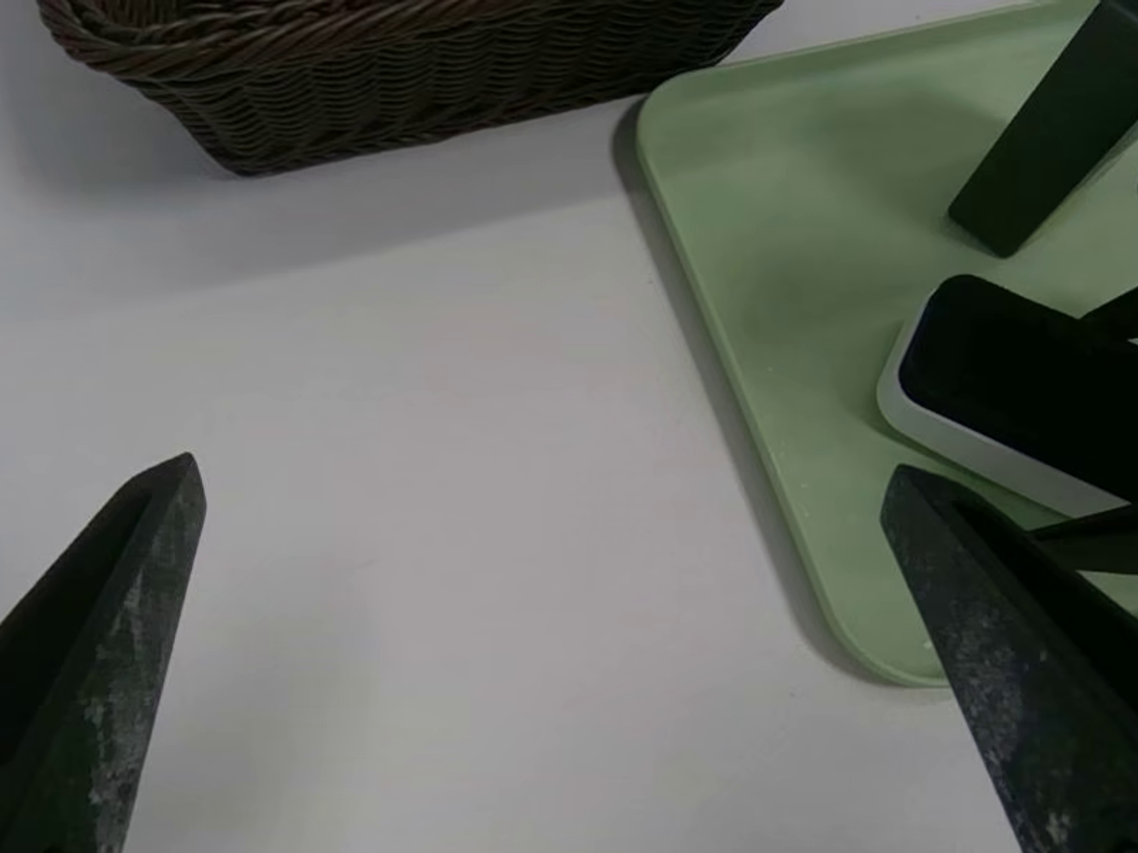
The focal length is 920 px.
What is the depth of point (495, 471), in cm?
33.8
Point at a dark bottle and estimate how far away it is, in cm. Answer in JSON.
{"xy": [1056, 134], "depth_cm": 31.4}
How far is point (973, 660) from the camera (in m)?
0.10
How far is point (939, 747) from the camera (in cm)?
30.1
